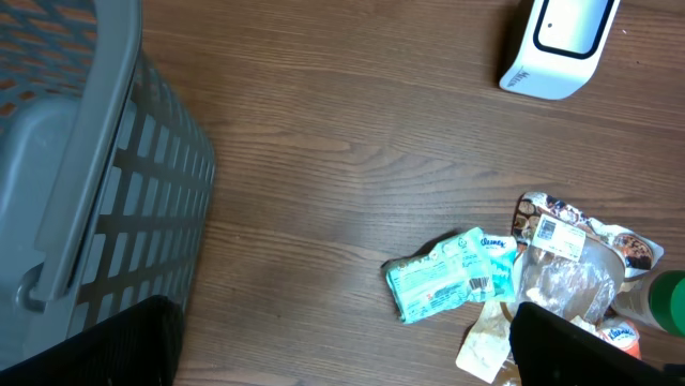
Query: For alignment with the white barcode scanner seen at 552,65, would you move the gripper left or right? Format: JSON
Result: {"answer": "right"}
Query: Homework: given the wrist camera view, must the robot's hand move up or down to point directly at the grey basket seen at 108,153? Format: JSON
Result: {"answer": "up"}
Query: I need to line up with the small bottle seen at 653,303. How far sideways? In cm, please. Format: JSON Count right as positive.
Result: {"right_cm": 31.7}
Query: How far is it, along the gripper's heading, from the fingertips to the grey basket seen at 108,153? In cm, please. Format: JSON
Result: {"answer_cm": 7.6}
